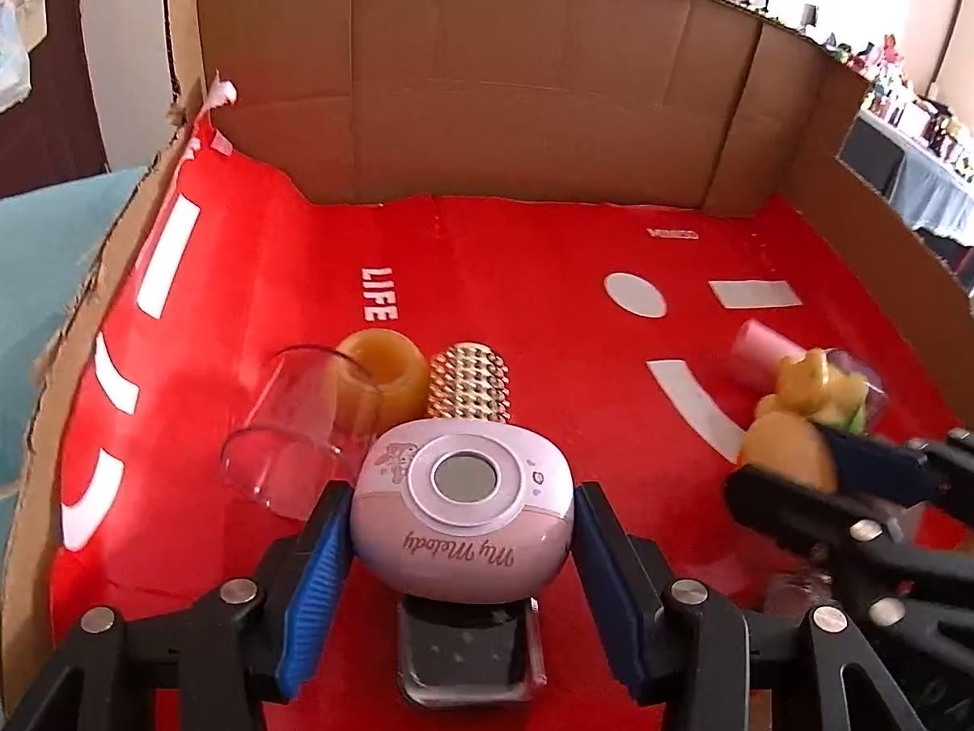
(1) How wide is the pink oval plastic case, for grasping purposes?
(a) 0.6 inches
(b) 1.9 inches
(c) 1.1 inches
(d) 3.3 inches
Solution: b
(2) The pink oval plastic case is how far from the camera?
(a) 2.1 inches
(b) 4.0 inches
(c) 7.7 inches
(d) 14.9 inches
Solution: b
